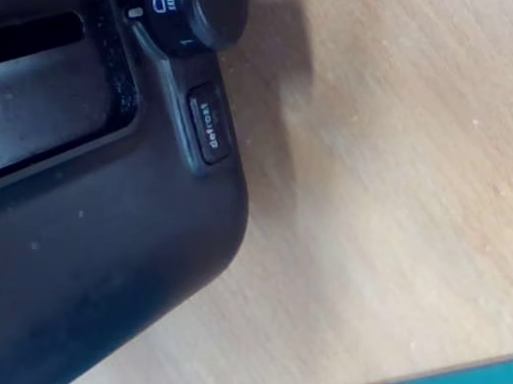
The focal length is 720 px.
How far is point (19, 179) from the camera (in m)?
0.218
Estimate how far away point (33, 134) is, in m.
0.226
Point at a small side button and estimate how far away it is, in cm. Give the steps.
Pixel: (207, 106)
Edge pixels: (203, 85), (217, 161)
Size in the image = sqrt((217 - 203)**2 + (161 - 85)**2) = 77 px
True size ~ 3.0 cm
Distance from the camera = focal length * true size / size in the image = 720 * 3.0 / 77 = 28.1 cm
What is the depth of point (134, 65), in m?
0.254
